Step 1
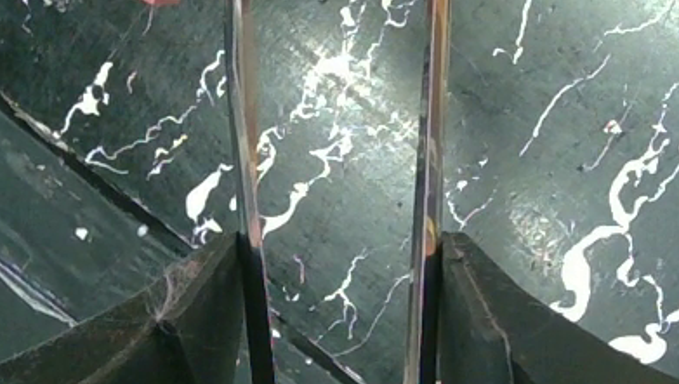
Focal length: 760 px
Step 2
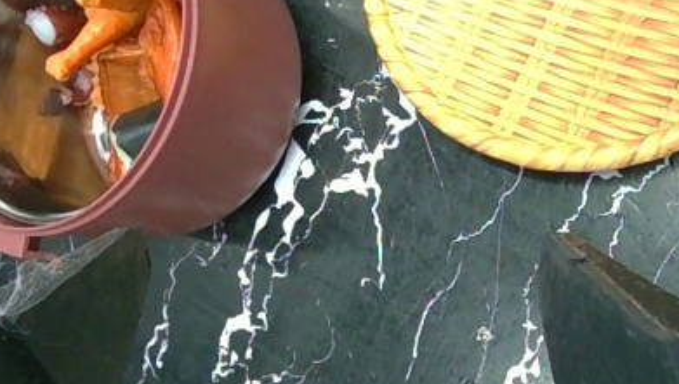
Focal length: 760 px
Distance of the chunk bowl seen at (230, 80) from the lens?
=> 28.3 centimeters.
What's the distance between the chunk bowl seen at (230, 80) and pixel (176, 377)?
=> 16.1 centimeters.
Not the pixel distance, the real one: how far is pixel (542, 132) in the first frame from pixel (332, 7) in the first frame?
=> 10.0 centimeters.
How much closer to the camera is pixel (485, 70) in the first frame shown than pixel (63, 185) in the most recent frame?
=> 5.5 centimeters.
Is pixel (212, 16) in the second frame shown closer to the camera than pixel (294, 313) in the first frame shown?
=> Yep.
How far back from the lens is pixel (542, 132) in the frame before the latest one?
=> 30.7 centimeters.
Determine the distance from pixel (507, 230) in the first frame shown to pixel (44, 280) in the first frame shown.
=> 22.0 centimeters.
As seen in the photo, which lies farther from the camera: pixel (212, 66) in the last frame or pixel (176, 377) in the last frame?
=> Pixel (176, 377) in the last frame.
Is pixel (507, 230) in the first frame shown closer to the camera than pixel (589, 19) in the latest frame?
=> Nope.
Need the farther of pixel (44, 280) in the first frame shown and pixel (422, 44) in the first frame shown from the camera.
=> Pixel (44, 280) in the first frame shown.
